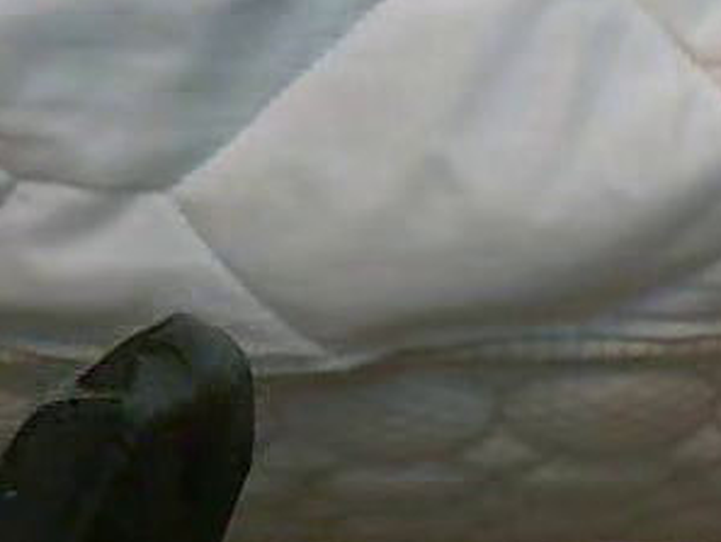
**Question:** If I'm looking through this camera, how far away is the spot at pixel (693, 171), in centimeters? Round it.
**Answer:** approx. 23 centimeters

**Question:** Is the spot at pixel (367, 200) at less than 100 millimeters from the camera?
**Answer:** no

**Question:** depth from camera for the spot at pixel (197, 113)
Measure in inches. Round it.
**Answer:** approx. 9 inches

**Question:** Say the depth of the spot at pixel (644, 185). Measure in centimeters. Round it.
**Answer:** approx. 23 centimeters

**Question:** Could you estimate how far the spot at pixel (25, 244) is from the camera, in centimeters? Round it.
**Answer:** approx. 25 centimeters

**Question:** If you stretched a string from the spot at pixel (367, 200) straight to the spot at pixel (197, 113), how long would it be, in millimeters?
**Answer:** approx. 45 millimeters

